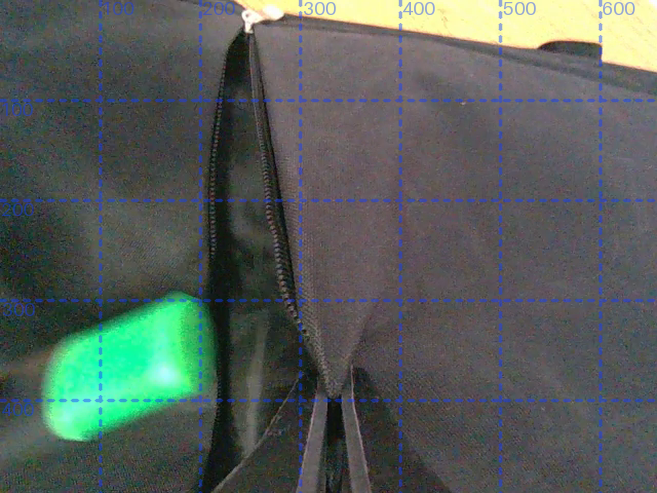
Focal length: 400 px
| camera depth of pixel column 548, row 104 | 235 mm |
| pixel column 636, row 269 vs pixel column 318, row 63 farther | pixel column 318, row 63 |
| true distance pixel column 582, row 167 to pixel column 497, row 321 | 107 mm |
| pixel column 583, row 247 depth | 219 mm |
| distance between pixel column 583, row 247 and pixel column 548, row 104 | 86 mm |
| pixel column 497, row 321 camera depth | 200 mm |
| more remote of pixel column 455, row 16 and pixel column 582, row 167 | pixel column 455, row 16 |
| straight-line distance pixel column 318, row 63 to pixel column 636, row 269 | 221 mm |
